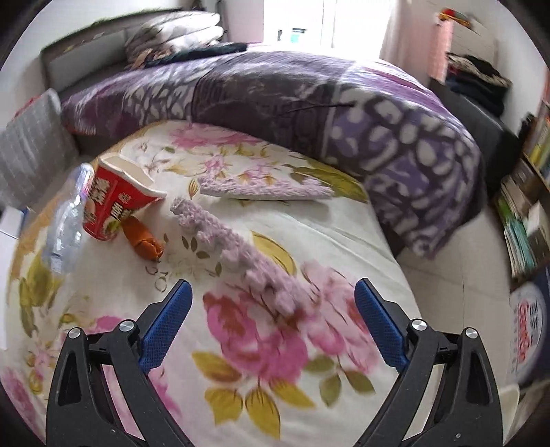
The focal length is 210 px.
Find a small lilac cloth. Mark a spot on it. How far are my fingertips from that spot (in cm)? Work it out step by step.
Where the fingertips would meet: at (276, 283), depth ≈ 12.9 cm
Small lilac cloth: at (256, 189), depth ≈ 21.5 cm
Ahead = object depth − fingertip depth = 21.5 − 12.9 = 8.6 cm
Right of the fingertips ≈ -2.0 cm
Down from the fingertips ≈ -7.2 cm
Distance = √(ahead² + right² + down²) = √(8.6² + (-2.0)² + (-7.2)²) = 11.4 cm
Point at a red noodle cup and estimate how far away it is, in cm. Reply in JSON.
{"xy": [121, 189], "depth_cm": 16.7}
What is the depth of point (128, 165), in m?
0.18
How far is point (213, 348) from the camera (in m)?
0.14
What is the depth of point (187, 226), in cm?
18.1
